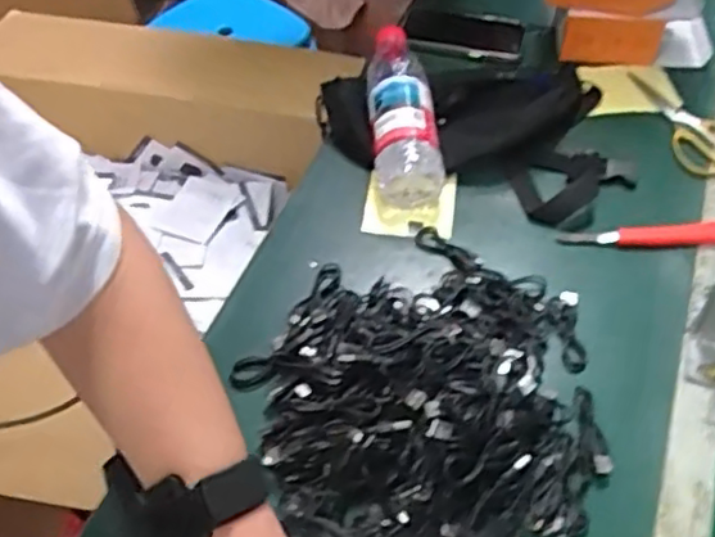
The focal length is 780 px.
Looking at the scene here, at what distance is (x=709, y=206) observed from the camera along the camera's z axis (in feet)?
2.526

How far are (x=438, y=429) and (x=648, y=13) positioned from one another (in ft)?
1.848

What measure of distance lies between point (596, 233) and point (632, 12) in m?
0.293

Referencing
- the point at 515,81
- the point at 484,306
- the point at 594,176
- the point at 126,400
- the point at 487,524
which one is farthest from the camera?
the point at 515,81

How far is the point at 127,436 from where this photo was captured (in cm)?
36.6

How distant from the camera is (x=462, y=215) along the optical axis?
2.548ft

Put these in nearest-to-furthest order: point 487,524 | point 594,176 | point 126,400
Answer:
point 126,400 < point 487,524 < point 594,176

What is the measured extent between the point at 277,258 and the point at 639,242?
34.8 cm

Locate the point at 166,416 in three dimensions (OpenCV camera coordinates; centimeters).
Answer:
(-8.5, 6.7, 35.6)

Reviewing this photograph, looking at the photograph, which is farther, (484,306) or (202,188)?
(202,188)

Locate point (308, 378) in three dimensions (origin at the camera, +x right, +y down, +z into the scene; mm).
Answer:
(-37, 86, 610)

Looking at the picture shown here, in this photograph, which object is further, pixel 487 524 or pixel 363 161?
pixel 363 161

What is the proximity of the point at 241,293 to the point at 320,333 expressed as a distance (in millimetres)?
107

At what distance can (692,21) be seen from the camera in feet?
2.947

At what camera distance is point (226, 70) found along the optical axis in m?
1.012

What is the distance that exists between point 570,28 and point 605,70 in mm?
63

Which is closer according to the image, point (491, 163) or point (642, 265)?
point (642, 265)

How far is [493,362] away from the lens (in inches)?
22.90

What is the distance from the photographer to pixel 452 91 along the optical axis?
2.722 ft

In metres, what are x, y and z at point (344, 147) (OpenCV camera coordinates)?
(-0.012, -0.127, 0.820)

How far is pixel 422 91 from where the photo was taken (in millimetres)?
783

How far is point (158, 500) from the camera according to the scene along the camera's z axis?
365 millimetres

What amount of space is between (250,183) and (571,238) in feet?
1.498
